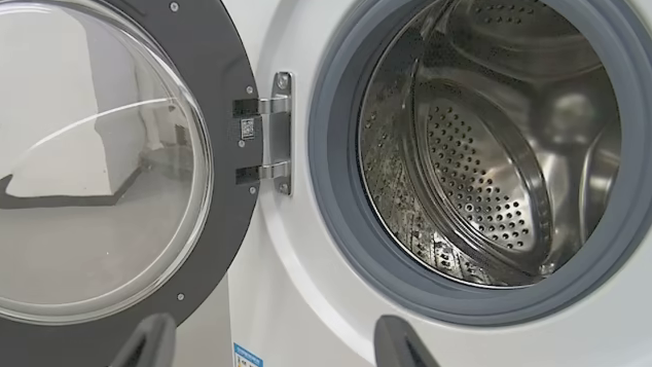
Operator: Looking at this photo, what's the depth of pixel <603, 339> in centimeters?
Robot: 44 centimeters
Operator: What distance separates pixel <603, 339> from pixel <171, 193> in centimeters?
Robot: 43 centimeters
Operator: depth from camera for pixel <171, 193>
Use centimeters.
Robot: 53 centimeters
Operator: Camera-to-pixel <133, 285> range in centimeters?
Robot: 52 centimeters
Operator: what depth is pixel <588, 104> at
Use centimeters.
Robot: 77 centimeters
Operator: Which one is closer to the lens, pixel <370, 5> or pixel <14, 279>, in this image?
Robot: pixel <14, 279>
